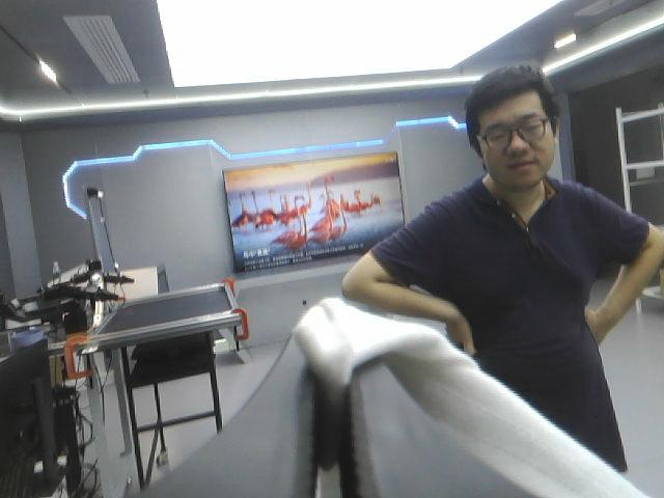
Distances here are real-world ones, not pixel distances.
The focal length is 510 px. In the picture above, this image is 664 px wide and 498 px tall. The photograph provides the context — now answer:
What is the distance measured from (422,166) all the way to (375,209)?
68.0 centimetres

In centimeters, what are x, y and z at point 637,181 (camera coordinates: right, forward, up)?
(298.1, 499.2, 41.0)

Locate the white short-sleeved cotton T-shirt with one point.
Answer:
[446,384]

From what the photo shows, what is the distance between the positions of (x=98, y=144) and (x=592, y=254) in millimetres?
4422

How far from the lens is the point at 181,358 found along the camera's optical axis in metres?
2.382

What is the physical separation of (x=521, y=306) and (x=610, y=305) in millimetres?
298

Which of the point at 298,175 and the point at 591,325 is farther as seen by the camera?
the point at 298,175

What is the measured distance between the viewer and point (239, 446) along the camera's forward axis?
70 mm

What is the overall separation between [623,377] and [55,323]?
3468 millimetres

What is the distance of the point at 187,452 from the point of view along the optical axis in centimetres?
313.5

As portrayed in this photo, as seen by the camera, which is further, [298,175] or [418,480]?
[298,175]

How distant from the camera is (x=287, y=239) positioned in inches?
193.62

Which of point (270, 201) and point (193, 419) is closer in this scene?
point (193, 419)

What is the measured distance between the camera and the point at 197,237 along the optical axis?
4.772m

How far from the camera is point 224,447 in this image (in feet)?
0.230

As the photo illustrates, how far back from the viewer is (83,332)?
7.656ft

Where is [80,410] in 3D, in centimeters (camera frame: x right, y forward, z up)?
(-117.9, 247.2, -89.2)

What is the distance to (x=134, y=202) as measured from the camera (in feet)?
15.337
